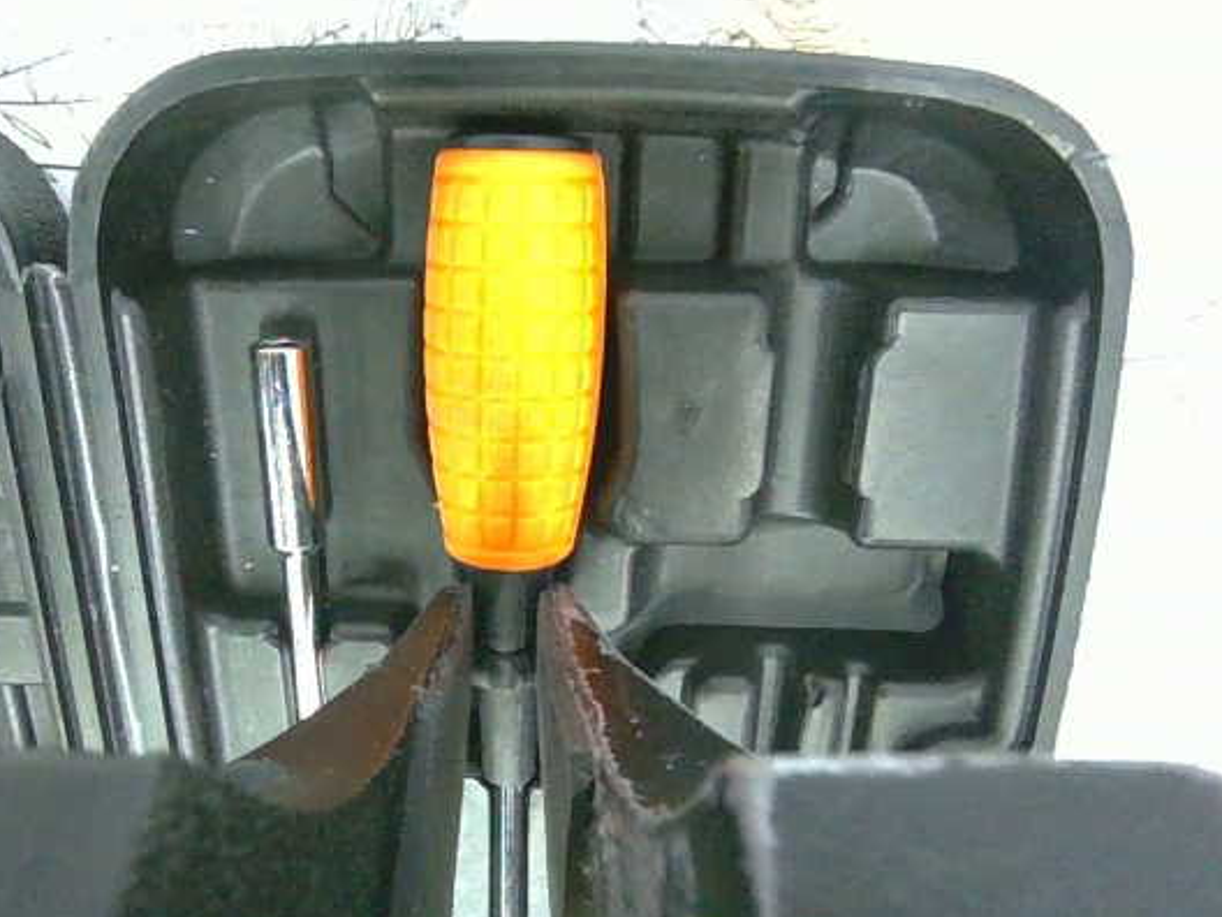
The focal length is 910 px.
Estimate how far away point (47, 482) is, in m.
0.14
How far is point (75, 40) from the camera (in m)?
0.14
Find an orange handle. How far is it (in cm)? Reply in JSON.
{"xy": [517, 221], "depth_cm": 12.7}
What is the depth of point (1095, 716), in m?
0.17
